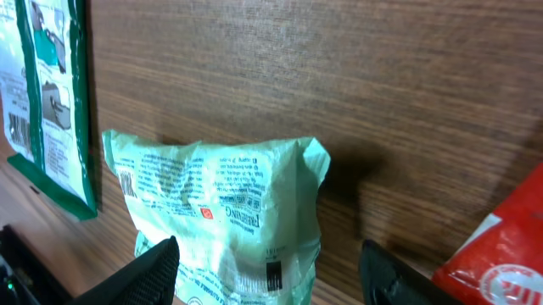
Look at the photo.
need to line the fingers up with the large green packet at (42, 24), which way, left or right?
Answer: Left.
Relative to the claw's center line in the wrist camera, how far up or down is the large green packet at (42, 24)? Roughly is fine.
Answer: Up 73 mm.
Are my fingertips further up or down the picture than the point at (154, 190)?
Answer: Down.
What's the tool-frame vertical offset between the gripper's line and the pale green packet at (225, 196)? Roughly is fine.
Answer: Up 18 mm.
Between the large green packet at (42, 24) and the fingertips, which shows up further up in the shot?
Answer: The large green packet at (42, 24).
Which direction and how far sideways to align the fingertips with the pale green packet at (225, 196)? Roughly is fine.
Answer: Left 15 mm.
